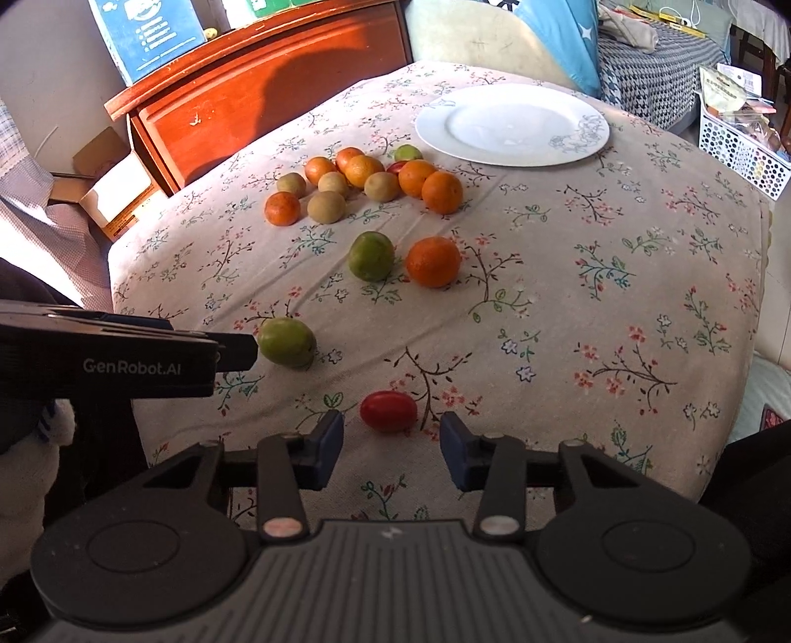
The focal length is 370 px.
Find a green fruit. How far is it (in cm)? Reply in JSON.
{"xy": [371, 256], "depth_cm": 22.4}
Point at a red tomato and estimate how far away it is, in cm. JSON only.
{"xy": [388, 411], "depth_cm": 16.9}
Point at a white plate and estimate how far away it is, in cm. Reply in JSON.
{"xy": [511, 123], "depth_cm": 33.1}
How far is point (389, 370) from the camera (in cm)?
20.0
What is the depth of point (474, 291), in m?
0.219
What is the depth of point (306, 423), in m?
0.190
